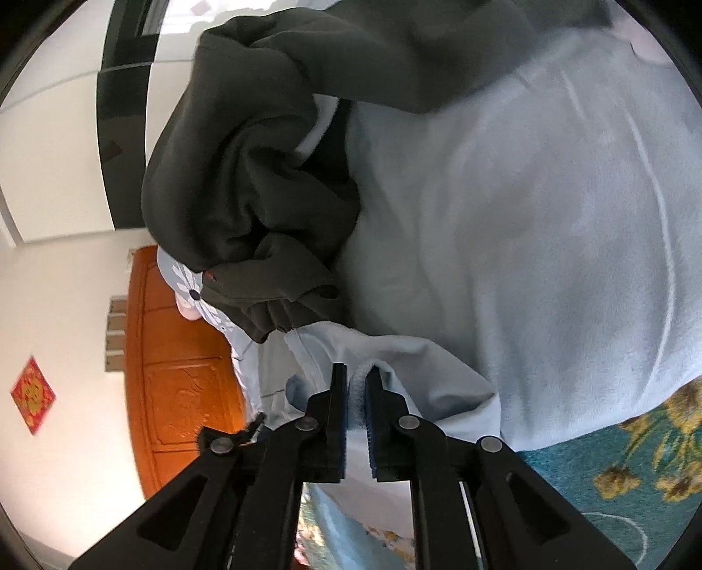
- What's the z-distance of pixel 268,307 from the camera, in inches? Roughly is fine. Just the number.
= 10
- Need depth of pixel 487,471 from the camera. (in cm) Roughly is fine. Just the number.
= 6
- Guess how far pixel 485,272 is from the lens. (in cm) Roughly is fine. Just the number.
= 11
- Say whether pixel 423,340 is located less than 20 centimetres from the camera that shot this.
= Yep.
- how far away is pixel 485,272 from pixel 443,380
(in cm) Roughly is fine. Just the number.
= 6
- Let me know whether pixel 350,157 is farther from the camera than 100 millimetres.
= Yep.
